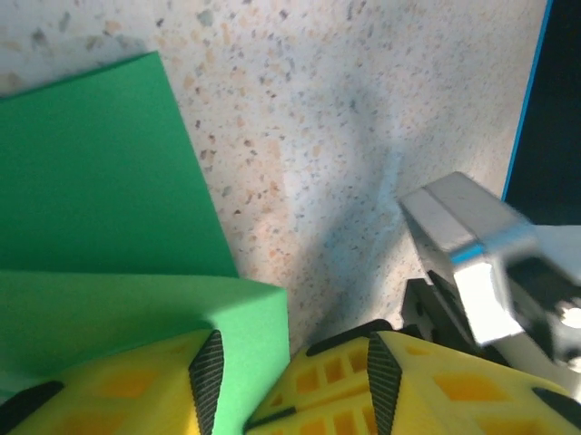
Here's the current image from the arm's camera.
The green paper at column 103, row 189 — how much sideways and how much up or down to line up?
39 millimeters left; 46 millimeters up
How far is the green paper at column 103, row 189 from me, looking through this camera?
~71 millimeters
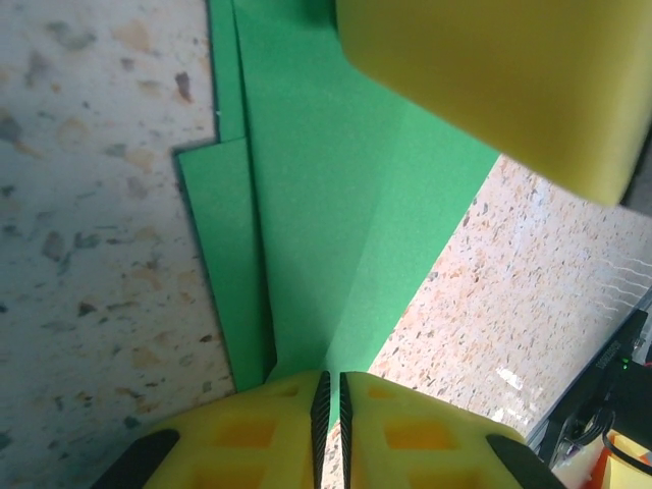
The green sheet at column 363, row 187 — how much sideways and how much up or down to line up?
6 millimeters right; 46 millimeters up
How far is the green sheet at column 363, row 187 from me, looking through this camera?
~80 millimeters
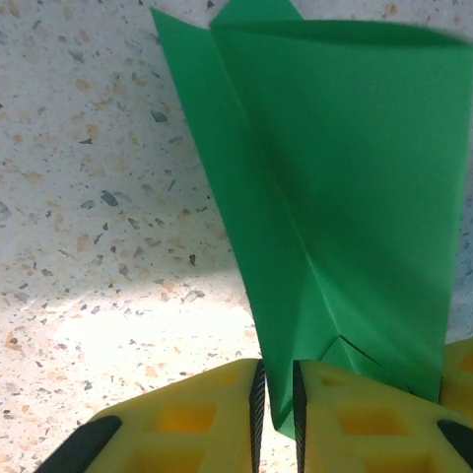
The green paper at column 316, row 197 — how much sideways and how much up or down to line up?
10 millimeters right; 32 millimeters up
How far is the green paper at column 316, row 197 from me, looking through this camera?
~112 millimeters
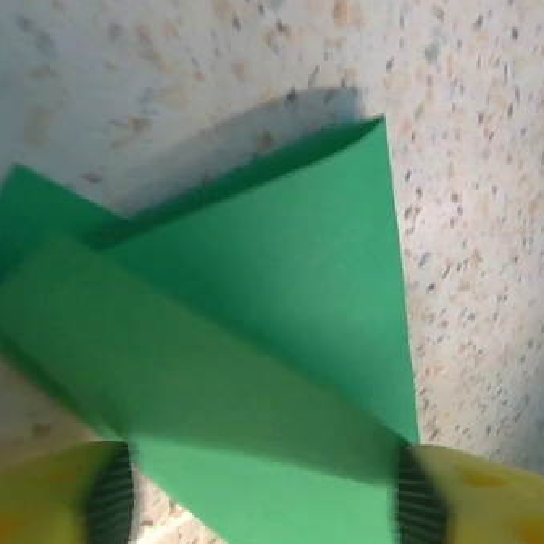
The green sheet at column 100, row 307 — how much sideways and how much up or down to line up?
21 millimeters left; 29 millimeters up
How far is the green sheet at column 100, row 307 from me, looking through this camera?
~80 millimeters
